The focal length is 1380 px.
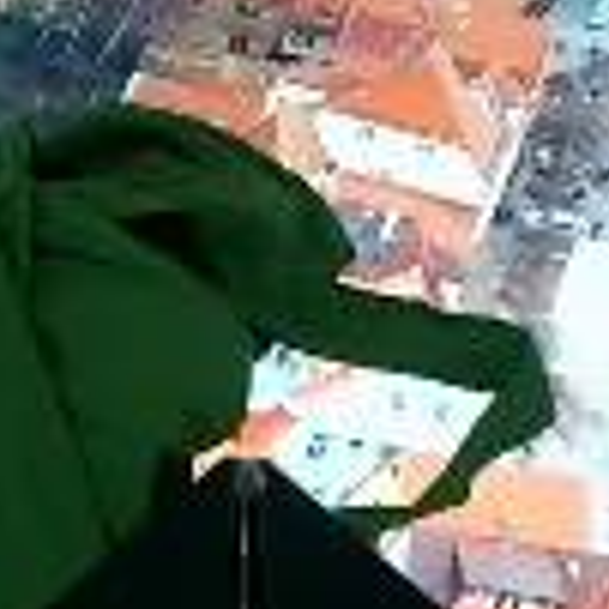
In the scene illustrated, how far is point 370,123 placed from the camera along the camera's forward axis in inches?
22.40

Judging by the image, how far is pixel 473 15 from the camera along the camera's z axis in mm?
583

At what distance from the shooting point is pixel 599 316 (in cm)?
51.5

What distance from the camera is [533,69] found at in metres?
0.567

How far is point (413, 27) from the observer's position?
58.4cm

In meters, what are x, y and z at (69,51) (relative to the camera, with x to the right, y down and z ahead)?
(-0.104, -0.112, 0.609)

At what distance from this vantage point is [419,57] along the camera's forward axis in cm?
57.8

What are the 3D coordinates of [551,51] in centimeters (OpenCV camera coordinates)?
(10.0, -10.3, 56.9)

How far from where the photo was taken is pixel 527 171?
1.799 ft

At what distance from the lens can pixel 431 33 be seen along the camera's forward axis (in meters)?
0.582

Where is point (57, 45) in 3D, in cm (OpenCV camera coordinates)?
(-11.0, -11.5, 61.2)

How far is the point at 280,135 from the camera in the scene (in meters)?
0.573
